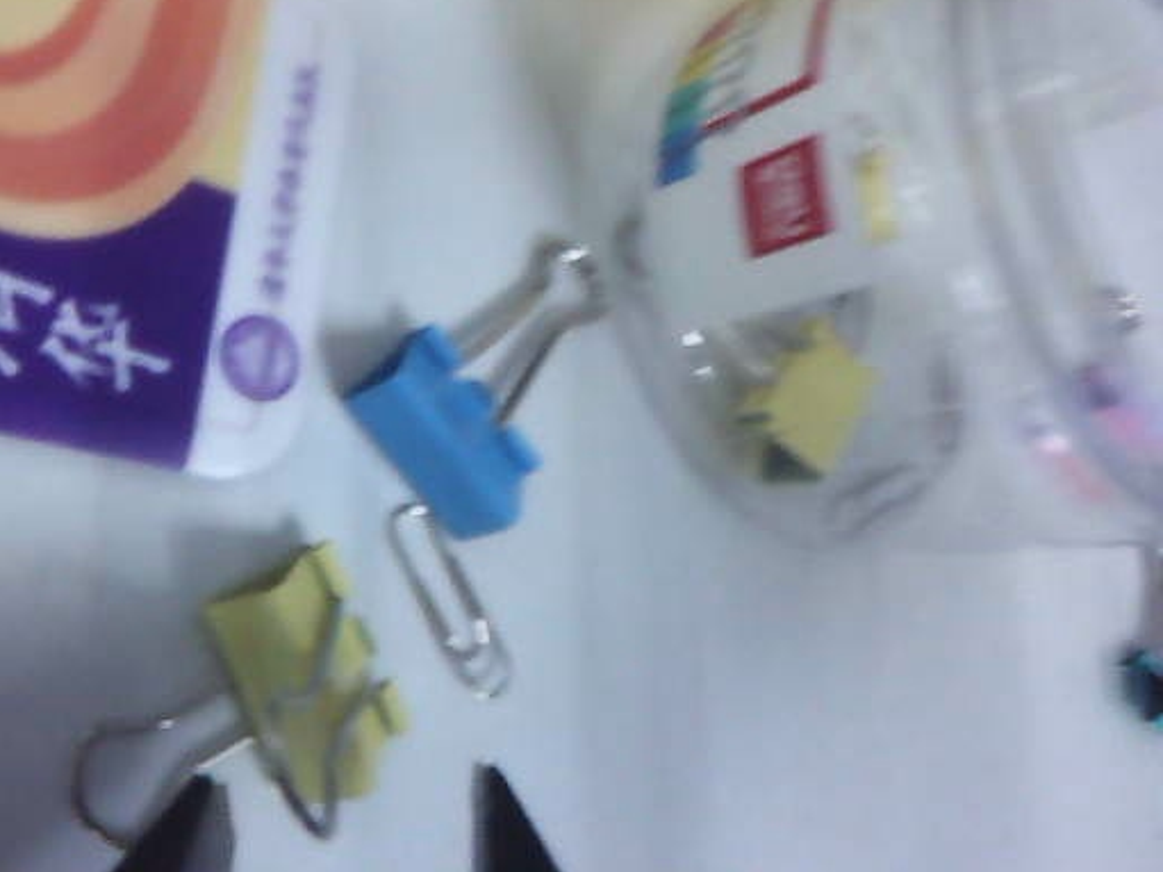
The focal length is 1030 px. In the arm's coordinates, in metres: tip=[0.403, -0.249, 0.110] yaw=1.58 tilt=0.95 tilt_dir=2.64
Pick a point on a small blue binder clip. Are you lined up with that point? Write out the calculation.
Small blue binder clip: pixel (442, 429)
Spot straight below the gripper: (231, 777)
Offset right in the image ≈ 0.020 m
Offset up in the image ≈ 0.041 m
Image right, in the arm's axes = (cos(yaw), sin(yaw)) = (cos(1.58), sin(1.58)) = (-0.009, 1.000)
Image up, in the arm's axes = (-sin(yaw), cos(yaw)) = (-1.000, -0.009)
Move = offset right × image right + offset up × image up = 0.020 × (-0.009, 1.000) + 0.041 × (-1.000, -0.009) = (-0.041, 0.020) m
Goal = tip + move = (0.403, -0.249) + (-0.041, 0.020) = (0.362, -0.229) m
Distance to move = √((-0.041)² + 0.020²) = 0.046 m
Lined up (within 0.02 m)? 0.046 ≥ 0.02, so no
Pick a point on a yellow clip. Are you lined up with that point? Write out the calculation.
Yellow clip: pixel (811, 408)
Spot straight below the gripper: (231, 777)
Offset right in the image ≈ 0.071 m
Offset up in the image ≈ 0.049 m
Image right, in the arm's axes = (cos(yaw), sin(yaw)) = (cos(1.58), sin(1.58)) = (-0.009, 1.000)
Image up, in the arm's axes = (-sin(yaw), cos(yaw)) = (-1.000, -0.009)
Move = offset right × image right + offset up × image up = 0.071 × (-0.009, 1.000) + 0.049 × (-1.000, -0.009) = (-0.050, 0.071) m
Goal = tip + move = (0.403, -0.249) + (-0.050, 0.071) = (0.353, -0.178) m
Distance to move = √((-0.050)² + 0.071²) = 0.087 m
Lined up (within 0.02 m)? 0.087 ≥ 0.02, so no
